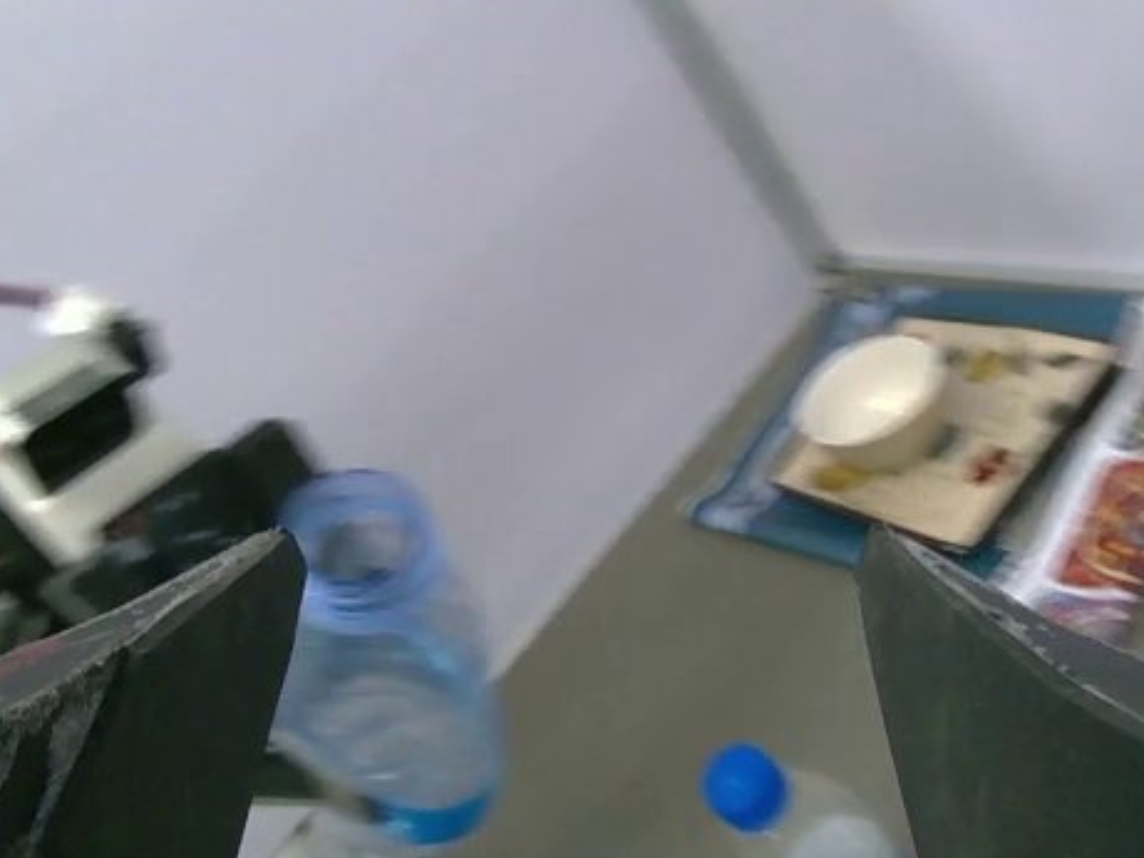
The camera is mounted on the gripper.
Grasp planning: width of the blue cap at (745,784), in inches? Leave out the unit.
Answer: 1.3
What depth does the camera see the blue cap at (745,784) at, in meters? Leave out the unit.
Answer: 0.378
